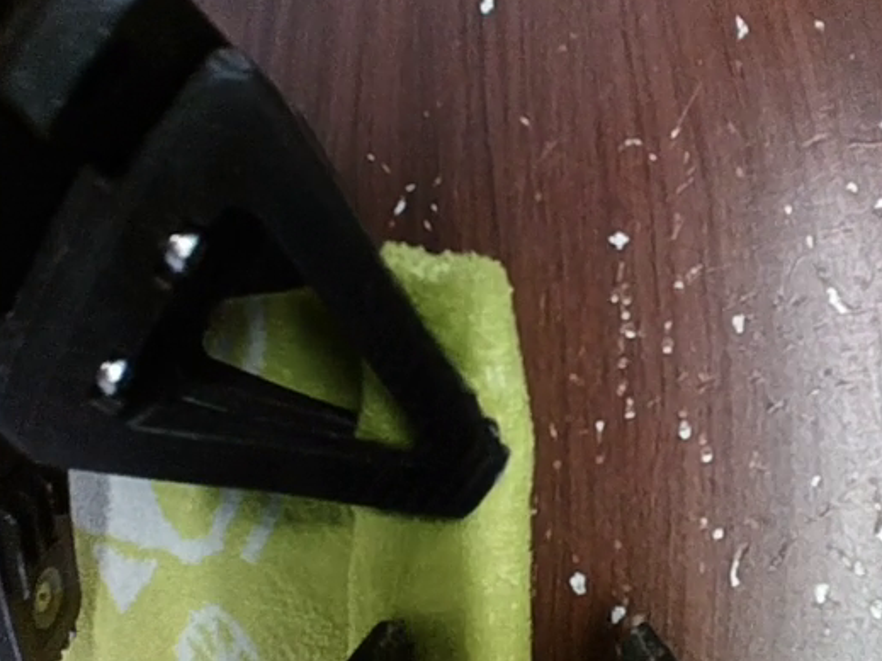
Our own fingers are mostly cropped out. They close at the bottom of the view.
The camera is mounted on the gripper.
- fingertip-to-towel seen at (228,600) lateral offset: Left: 6 cm
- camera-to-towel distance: 11 cm
